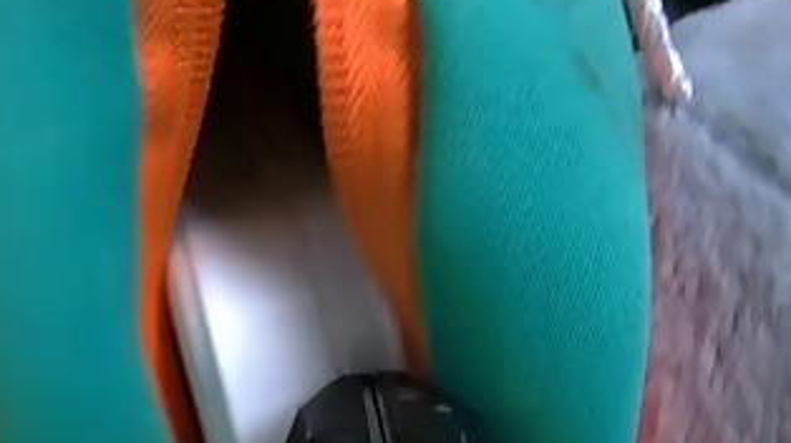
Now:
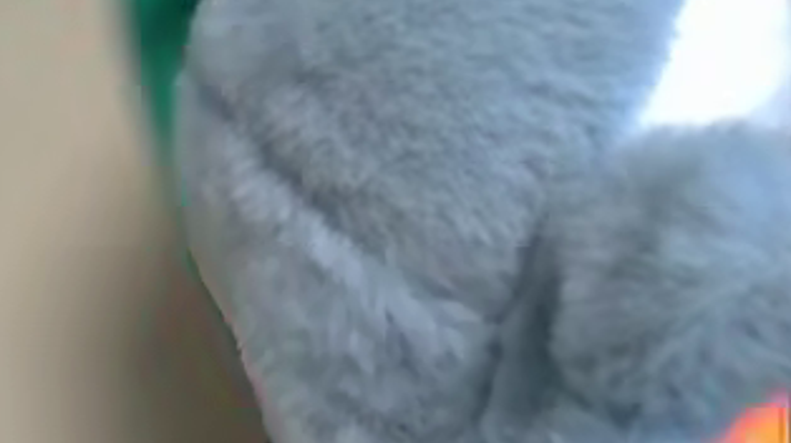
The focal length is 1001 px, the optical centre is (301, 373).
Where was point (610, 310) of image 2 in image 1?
moved
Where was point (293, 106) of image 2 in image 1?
moved
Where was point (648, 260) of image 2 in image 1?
moved
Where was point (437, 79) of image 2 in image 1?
moved
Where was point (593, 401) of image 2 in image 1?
moved
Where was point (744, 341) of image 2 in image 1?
moved
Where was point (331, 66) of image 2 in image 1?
moved
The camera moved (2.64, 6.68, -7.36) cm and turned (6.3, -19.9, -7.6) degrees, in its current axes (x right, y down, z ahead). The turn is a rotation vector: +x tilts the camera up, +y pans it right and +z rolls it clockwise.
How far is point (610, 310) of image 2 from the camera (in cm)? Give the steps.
In image 1: it moved, so can't triangulate
Depth ≈ 7.3 cm
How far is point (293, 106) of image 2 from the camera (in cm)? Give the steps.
In image 1: it moved, so can't triangulate
Depth ≈ 9.6 cm
